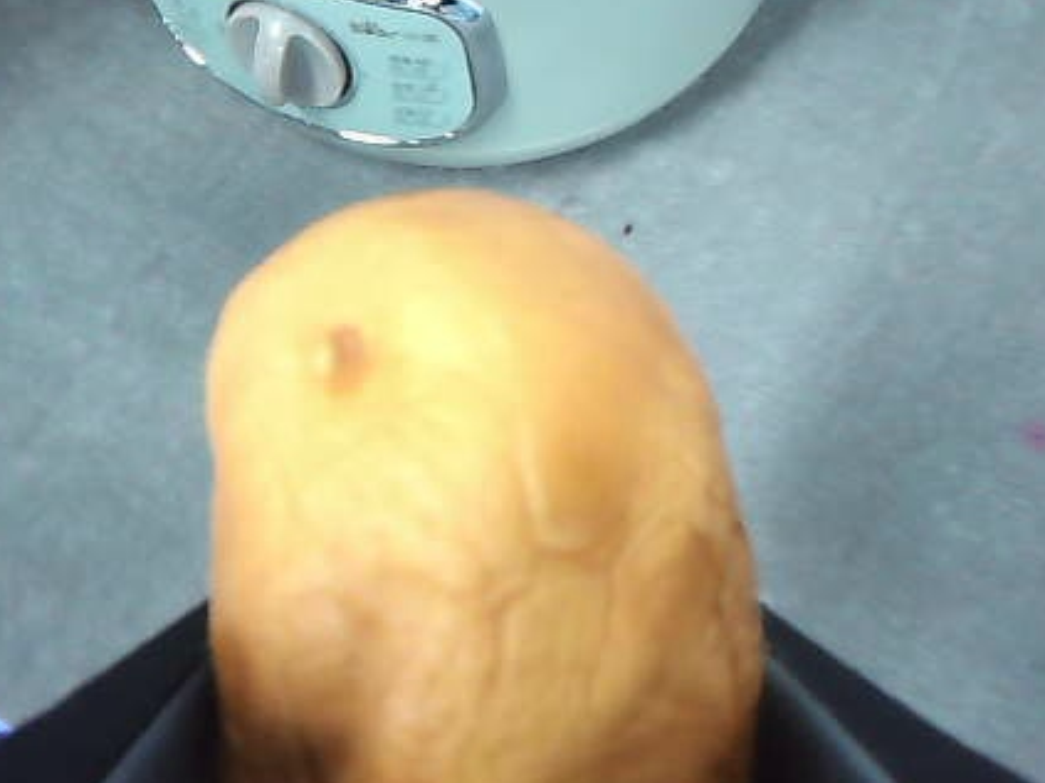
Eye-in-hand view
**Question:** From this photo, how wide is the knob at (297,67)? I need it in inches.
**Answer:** Approximately 1.0 inches

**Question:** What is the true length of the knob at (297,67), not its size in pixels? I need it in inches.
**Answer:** Approximately 1.5 inches

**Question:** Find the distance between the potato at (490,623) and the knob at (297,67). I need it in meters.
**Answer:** Approximately 0.290 meters

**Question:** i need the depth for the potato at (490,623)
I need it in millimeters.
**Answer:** Approximately 84 millimeters

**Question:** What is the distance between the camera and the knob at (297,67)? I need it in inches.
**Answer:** Approximately 13.4 inches

